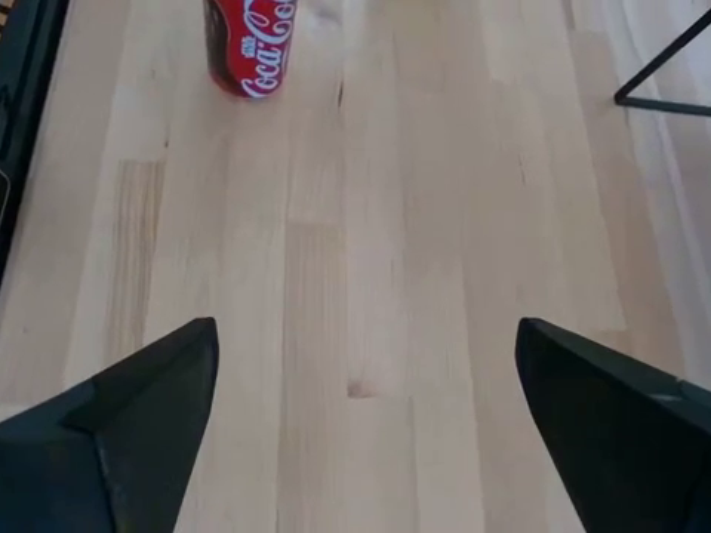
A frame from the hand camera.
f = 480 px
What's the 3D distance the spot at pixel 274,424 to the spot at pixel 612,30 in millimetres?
526

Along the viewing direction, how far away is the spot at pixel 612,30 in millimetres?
528

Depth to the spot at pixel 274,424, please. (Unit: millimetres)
319

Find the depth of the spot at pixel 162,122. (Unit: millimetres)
373

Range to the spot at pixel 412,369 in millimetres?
354

